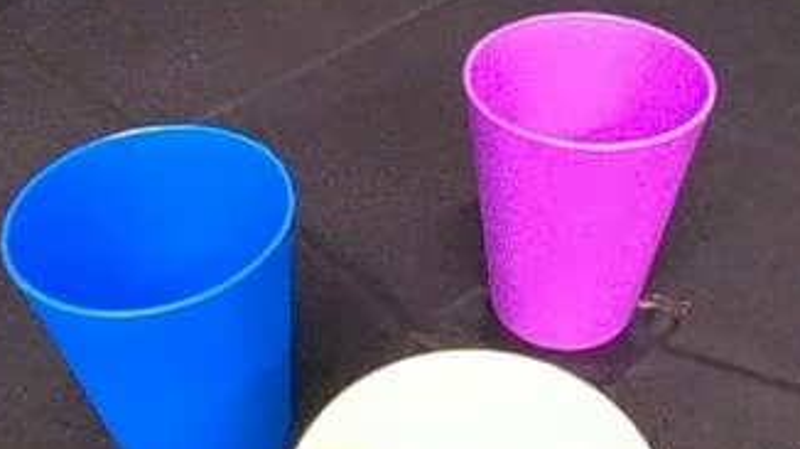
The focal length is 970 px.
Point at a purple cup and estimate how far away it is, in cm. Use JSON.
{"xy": [585, 168], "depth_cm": 22.8}
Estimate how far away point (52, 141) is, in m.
0.370
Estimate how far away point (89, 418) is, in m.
0.272
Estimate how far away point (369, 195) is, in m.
0.343
